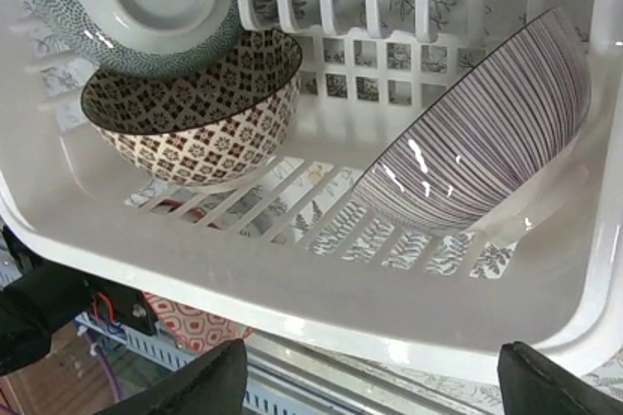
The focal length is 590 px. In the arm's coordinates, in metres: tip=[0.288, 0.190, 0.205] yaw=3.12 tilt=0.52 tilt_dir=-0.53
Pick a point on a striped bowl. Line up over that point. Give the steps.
Striped bowl: pixel (500, 134)
Spot straight below the gripper: (473, 169)
Offset right in the image ≈ 0.006 m
Offset up in the image ≈ 0.011 m
Image right, in the arm's axes = (cos(yaw), sin(yaw)) = (cos(3.12), sin(3.12)) = (-1.000, 0.022)
Image up, in the arm's axes = (-sin(yaw), cos(yaw)) = (-0.022, -1.000)
Move = offset right · image right + offset up · image up = 0.006 · (-1.000, 0.022) + 0.011 · (-0.022, -1.000) = (-0.006, -0.011) m
New position = tip + move = (0.288, 0.190) + (-0.006, -0.011) = (0.282, 0.179) m
Distance to move = √((-0.006)² + (-0.011)²) = 0.013 m
Lined up before moving (within 0.02 m)? 0.013 < 0.02, so yes
